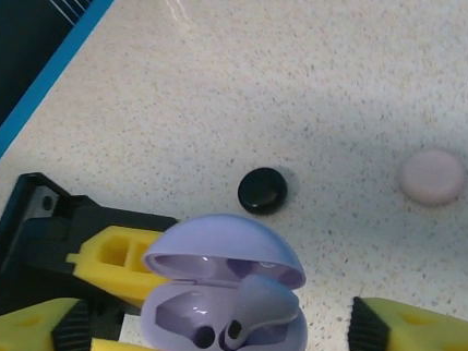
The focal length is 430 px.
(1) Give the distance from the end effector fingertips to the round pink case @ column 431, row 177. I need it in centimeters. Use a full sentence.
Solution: Measured from the fingertips, the round pink case @ column 431, row 177 is 31.2 cm away.
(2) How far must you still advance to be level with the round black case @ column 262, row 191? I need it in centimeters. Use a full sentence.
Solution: Measured along the approach axis, the fingertips are short of the round black case @ column 262, row 191 by 28.7 cm.
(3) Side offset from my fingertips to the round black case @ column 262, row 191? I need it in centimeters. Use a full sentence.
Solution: Lining my fingers up with the round black case @ column 262, row 191 takes a sideways move of 4.5 cm right.
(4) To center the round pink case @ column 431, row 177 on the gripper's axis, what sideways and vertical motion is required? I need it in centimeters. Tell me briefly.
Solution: It's 17.7 cm right and 9.3 cm down.
